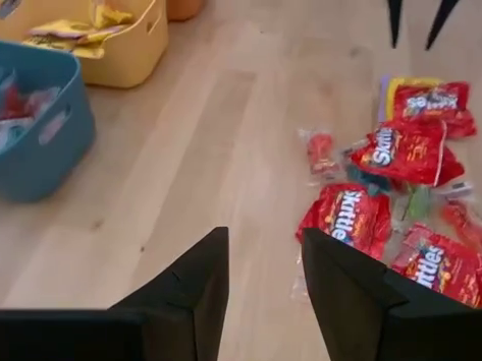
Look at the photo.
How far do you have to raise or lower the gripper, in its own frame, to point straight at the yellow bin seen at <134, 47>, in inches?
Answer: It's 3.0 in up.
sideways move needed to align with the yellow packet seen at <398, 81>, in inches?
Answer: That's 6.9 in to the right.
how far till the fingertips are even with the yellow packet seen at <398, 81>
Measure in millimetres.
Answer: Approx. 309 mm.
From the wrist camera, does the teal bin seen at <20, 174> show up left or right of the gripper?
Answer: Left, that's it.
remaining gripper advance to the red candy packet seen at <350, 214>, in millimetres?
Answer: About 149 mm, forward only.
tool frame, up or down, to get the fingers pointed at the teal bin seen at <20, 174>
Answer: Move the gripper down.
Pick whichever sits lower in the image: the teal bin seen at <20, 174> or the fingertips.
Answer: The fingertips are lower in the image.
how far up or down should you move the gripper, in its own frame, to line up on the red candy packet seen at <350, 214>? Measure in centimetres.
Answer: Go 5.8 cm down.
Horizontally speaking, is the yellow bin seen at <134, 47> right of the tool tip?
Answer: No
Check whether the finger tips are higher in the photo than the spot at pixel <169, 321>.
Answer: Yes.
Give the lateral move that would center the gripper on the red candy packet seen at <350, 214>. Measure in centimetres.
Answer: It comes to 7.9 cm to the right.
